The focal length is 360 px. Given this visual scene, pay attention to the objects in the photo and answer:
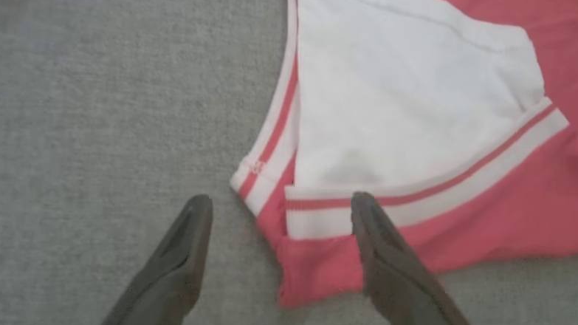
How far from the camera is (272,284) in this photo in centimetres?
12.9

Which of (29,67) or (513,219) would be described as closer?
(29,67)

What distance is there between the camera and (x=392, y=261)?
8.0 centimetres

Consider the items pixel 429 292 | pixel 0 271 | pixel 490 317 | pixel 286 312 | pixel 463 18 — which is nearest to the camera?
pixel 429 292

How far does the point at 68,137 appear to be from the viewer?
0.116m

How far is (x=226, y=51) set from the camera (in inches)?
5.78

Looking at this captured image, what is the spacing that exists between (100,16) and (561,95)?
244 mm

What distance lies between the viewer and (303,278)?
123mm

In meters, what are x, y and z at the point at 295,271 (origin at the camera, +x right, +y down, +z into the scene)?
(0.002, 0.037, 0.121)

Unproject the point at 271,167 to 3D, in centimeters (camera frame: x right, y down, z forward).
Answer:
(-0.6, 0.2, 13.2)

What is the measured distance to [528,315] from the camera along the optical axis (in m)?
0.173

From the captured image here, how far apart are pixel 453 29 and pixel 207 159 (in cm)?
14.3

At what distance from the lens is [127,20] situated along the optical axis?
0.444 feet

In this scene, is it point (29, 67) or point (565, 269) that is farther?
point (565, 269)

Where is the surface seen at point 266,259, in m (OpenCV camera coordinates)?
(-0.008, 0.035, 0.130)

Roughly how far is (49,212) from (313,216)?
8.4cm

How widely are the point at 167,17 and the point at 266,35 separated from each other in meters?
0.041

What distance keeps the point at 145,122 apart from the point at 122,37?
35mm

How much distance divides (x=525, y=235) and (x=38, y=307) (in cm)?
19.5

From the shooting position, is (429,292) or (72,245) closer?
(429,292)

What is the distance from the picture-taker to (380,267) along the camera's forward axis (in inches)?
3.15

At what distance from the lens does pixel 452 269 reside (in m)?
0.159

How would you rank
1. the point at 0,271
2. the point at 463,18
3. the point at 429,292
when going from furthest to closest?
the point at 463,18 > the point at 0,271 > the point at 429,292
